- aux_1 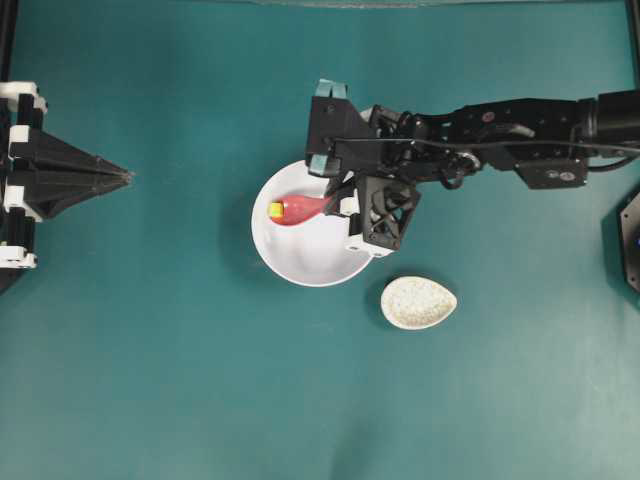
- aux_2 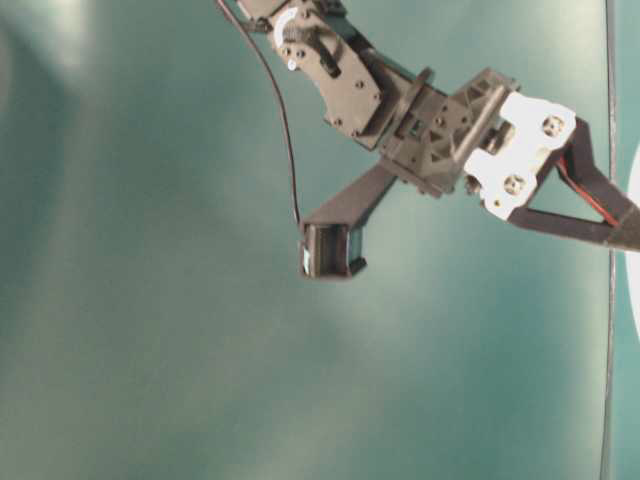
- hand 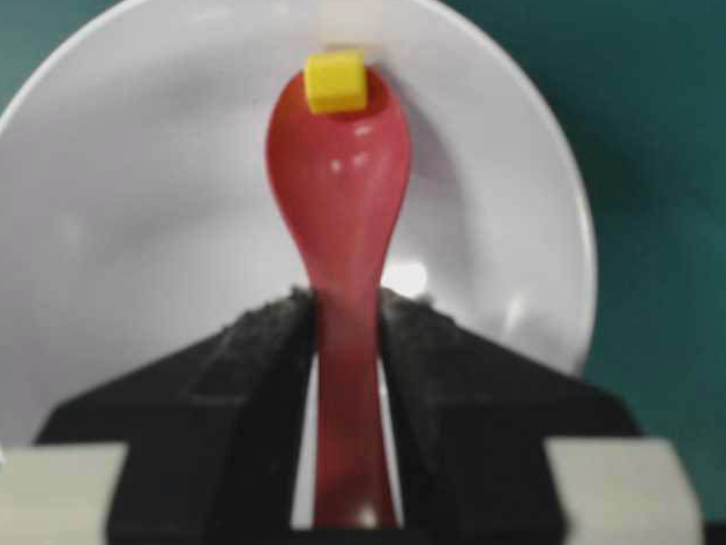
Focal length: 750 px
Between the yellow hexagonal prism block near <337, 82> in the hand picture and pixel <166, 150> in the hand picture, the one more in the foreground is the yellow hexagonal prism block near <337, 82> in the hand picture.
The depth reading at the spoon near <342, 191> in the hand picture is 18.9cm.
